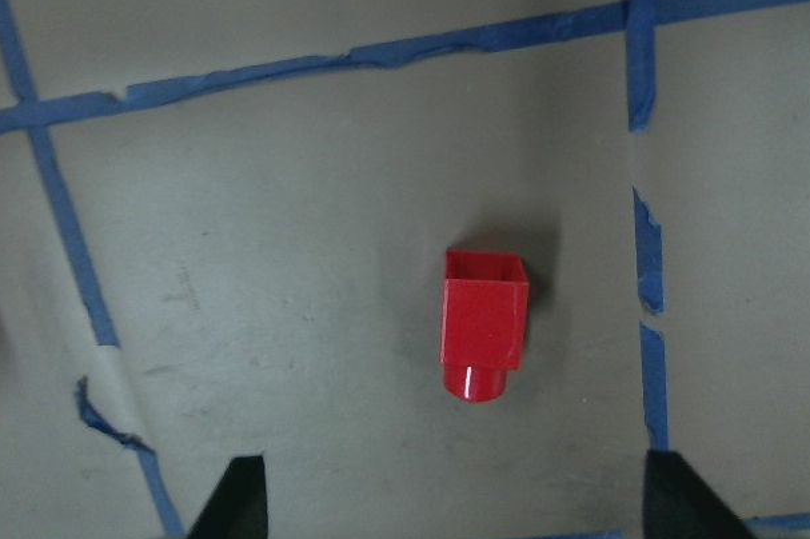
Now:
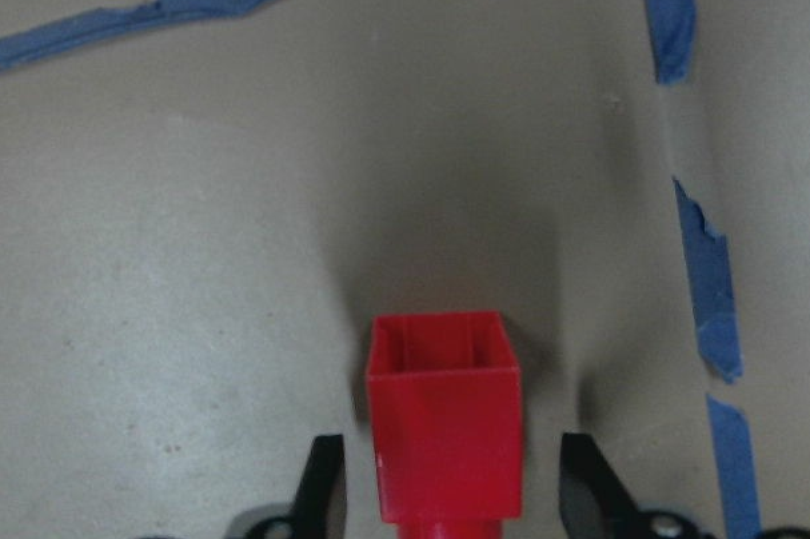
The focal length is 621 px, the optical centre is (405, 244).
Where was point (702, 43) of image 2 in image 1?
[658, 112]
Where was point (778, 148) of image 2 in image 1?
[697, 177]
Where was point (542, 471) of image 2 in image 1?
[534, 358]
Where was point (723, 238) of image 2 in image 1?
[659, 226]
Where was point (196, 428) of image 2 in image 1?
[327, 307]
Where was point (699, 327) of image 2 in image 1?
[639, 279]
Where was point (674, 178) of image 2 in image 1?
[633, 187]
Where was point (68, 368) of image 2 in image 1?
[257, 261]
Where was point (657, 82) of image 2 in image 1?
[629, 131]
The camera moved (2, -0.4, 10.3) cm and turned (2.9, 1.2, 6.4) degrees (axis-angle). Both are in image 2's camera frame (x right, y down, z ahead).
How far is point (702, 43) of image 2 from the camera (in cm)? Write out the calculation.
In image 1: (658, 112)
Lens distortion: small
With the camera's turn undone = (658, 112) rotated by (-2.9, -1.2, -6.4) degrees = (626, 119)
Parallax in x = 626 - 702 = -76 px
Pixels from centre = 626 - 405 = 221 px
Depth = (focal length * move right - pixels from centre * move ahead) / parallax = (621 * 2 - 221 * 10.3) / (-76) = (1242 - 2276.3) / (-76) = -1034.3 / (-76) = 13.6 cm
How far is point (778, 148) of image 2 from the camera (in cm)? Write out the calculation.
In image 1: (697, 177)
Lens distortion: small
With the camera's turn undone = (697, 177) rotated by (-2.9, -1.2, -6.4) degrees = (672, 178)
Parallax in x = 672 - 778 = -106 px
Pixels from centre = 672 - 405 = 267 px
Depth = (focal length * move right - pixels from centre * move ahead) / parallax = (621 * 2 - 267 * 10.3) / (-106) = (1242 - 2750.1) / (-106) = -1508.1 / (-106) = 14.2 cm
